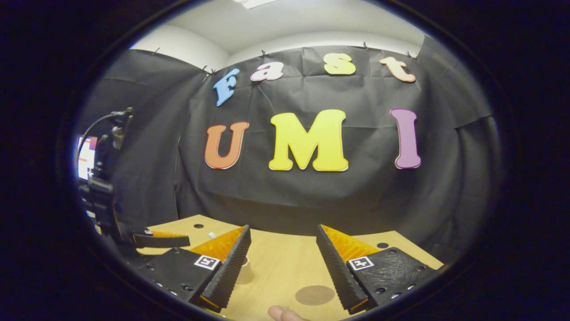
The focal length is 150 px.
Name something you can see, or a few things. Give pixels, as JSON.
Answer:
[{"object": "round brown coaster", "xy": [315, 294]}, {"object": "cup", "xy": [245, 273]}]

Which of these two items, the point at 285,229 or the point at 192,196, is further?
the point at 192,196

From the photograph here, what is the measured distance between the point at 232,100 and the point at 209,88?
0.40m

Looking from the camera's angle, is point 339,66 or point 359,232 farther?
point 339,66

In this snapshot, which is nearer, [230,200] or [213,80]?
[230,200]

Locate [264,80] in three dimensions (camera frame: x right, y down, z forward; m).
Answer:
(-0.147, -0.603, 0.762)

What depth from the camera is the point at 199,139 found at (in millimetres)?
866

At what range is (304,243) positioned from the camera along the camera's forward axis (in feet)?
1.69

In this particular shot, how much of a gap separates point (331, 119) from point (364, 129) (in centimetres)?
15.8

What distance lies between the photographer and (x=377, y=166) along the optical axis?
1.612 feet

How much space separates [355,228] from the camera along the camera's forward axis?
53.2 centimetres

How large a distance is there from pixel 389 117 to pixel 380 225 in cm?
55.7

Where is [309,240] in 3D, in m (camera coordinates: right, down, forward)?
(0.100, 0.383, 0.544)

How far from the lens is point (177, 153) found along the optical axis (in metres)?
0.91

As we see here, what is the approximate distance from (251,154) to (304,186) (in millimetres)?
330

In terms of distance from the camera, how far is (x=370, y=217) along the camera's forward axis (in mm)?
508

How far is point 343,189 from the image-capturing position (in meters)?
0.55

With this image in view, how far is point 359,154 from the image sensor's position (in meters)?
0.53
